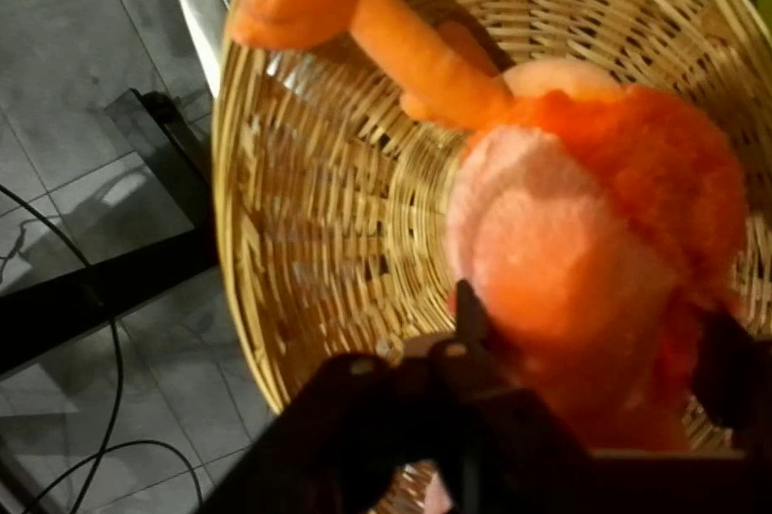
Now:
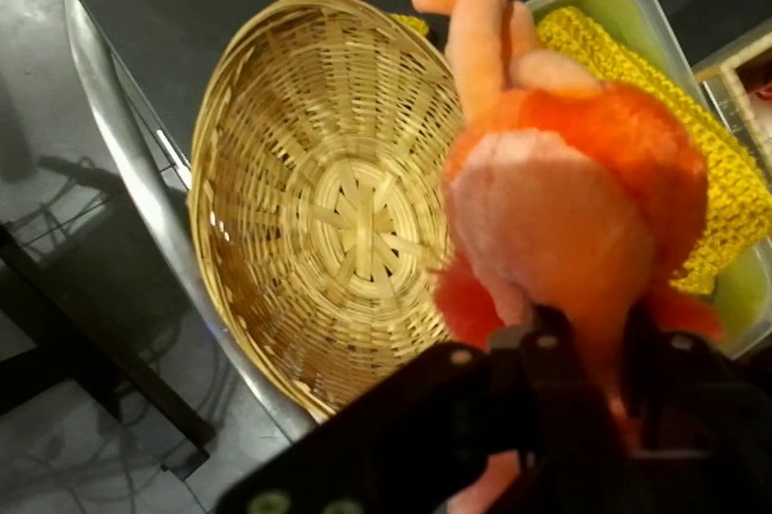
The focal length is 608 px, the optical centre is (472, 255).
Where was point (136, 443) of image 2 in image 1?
hidden
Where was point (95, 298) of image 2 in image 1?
hidden
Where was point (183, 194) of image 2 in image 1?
hidden
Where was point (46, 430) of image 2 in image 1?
[199, 306]
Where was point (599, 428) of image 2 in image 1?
on the gripper
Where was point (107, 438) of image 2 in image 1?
hidden
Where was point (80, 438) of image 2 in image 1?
[228, 318]
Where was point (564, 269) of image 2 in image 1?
moved
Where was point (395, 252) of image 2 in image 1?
hidden
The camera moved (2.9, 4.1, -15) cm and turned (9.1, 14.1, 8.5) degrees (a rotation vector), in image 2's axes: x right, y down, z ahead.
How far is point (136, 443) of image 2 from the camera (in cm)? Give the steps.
Same point in image 1: hidden, so can't triangulate
Estimated depth ≈ 116.1 cm
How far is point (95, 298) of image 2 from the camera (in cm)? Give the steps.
Same point in image 1: hidden, so can't triangulate
Estimated depth ≈ 115.5 cm
